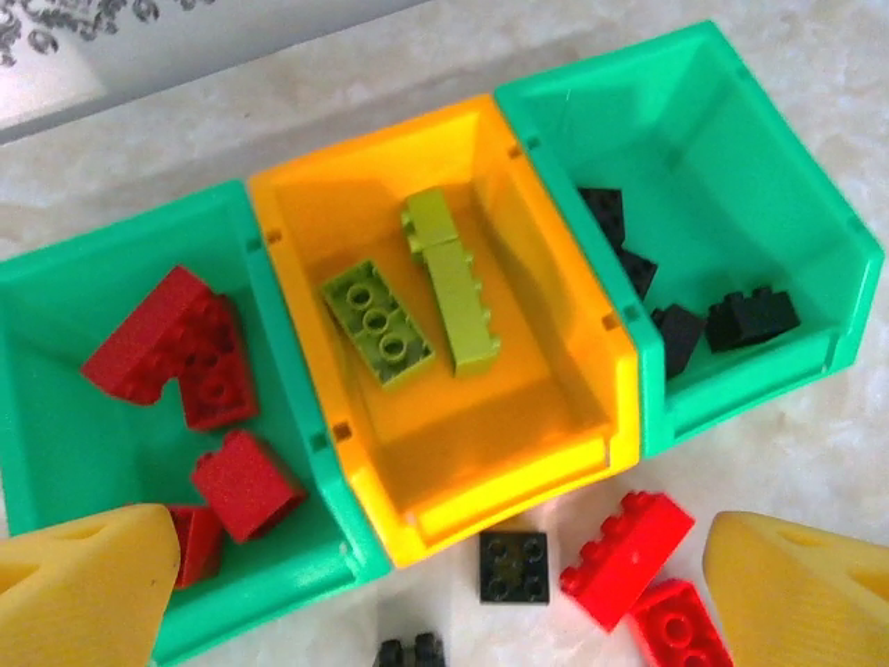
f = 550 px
**If the narrow lime strip and the orange-yellow bin seen at (542, 403) were moved into a crowded drawer, which would need the smaller clear patch, the orange-yellow bin seen at (542, 403) or the narrow lime strip?**
the narrow lime strip

**To describe the narrow lime strip compared to the orange-yellow bin seen at (542, 403) in real life, which word is accurate, bigger or smaller?**
smaller

